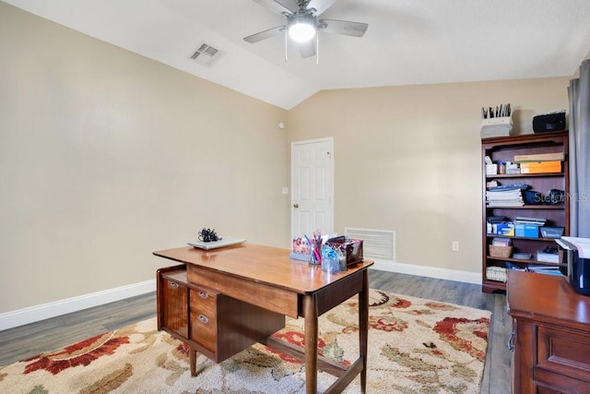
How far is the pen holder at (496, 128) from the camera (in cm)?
331.0
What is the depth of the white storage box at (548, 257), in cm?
312.2
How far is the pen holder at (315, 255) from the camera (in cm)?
161.2
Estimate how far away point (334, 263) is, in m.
1.48
